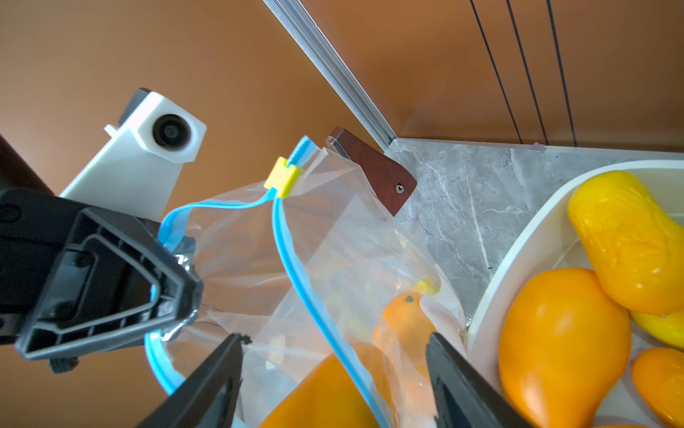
Along the camera's viewing axis, the white tray @ (x=493, y=305) is 247 millimeters out.
Between point (x=452, y=76) and point (x=567, y=259), the nearer to the camera turns out to be point (x=567, y=259).
The camera is separated from point (x=53, y=96) by 392 millimeters.
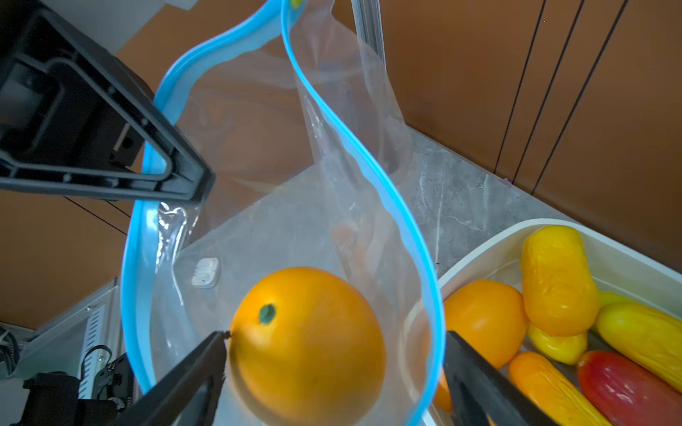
Along the camera's viewing axis, the orange @ (x=306, y=347) is 86 millimeters out.
Between the white tray @ (x=516, y=236) and the small white case @ (x=206, y=273), the nearer to the camera turns out to be the white tray.
The camera is separated from point (x=531, y=234) by 283 millimeters.
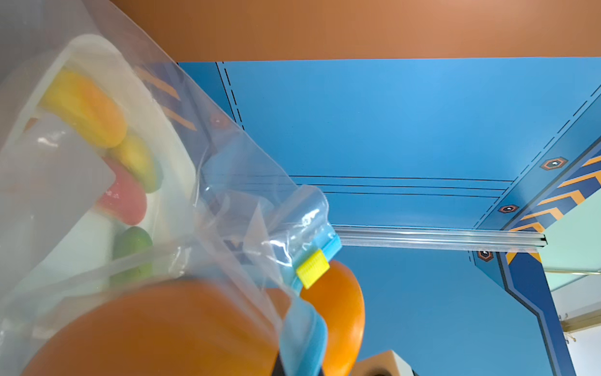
Along the camera's viewing axis, point (x=425, y=205) is 844 millimeters out.
The camera is separated from point (x=504, y=179) by 719 millimeters.
